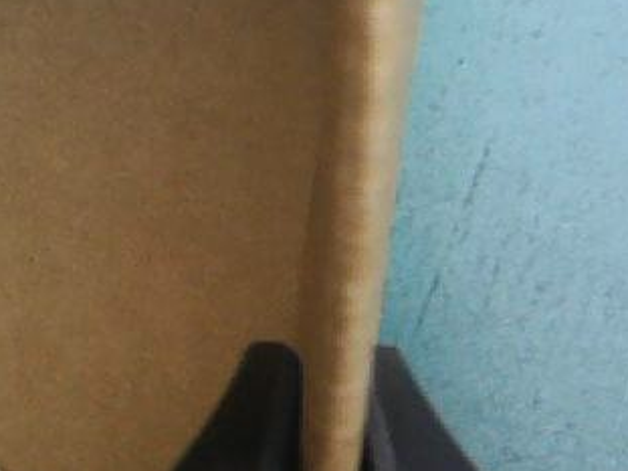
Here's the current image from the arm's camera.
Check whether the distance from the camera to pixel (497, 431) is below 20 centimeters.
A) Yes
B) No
B) No
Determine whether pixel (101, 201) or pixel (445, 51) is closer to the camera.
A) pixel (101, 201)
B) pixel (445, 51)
A) pixel (101, 201)
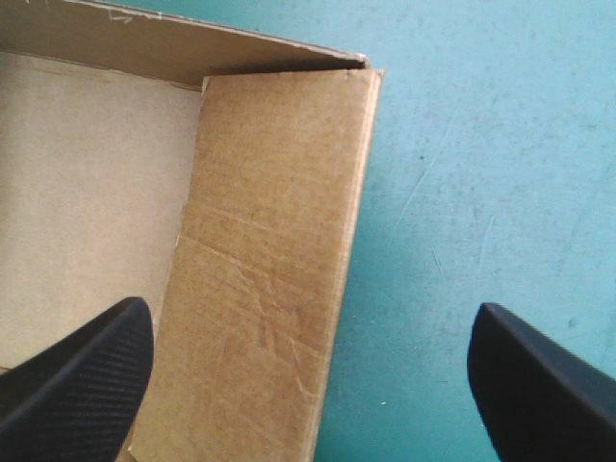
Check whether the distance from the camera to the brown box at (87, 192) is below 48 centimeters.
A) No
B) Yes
B) Yes
